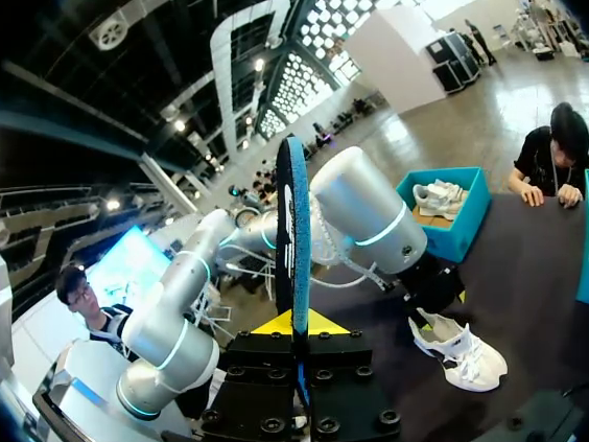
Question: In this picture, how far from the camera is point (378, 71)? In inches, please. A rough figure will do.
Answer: I'd say 184in.

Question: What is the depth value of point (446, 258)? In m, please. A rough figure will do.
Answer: I'd estimate 0.56m.

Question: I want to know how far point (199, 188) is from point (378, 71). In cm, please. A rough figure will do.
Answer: Close to 682cm.

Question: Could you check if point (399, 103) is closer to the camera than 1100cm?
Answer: Yep.

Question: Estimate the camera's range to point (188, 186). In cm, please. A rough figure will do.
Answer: Approximately 721cm.

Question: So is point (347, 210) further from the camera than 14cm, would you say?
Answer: Yep.

